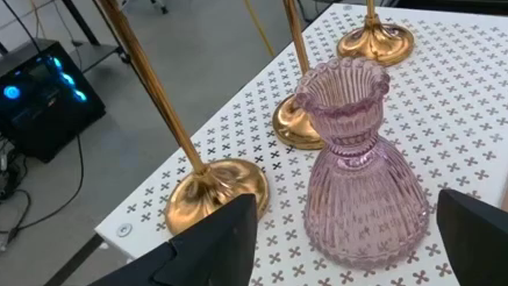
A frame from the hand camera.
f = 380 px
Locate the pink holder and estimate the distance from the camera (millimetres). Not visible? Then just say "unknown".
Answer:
(x=358, y=176), 168mm
